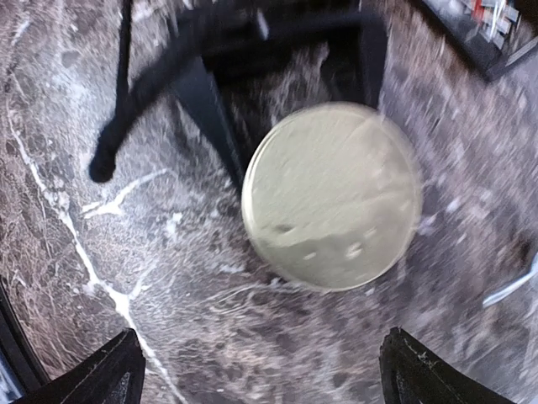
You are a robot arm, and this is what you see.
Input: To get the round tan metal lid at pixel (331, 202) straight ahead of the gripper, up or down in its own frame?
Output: up
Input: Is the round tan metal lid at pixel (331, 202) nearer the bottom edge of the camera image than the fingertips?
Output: no
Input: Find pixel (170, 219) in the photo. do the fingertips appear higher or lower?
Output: lower
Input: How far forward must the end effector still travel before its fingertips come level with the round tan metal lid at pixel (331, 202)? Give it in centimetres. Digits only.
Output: 4.4
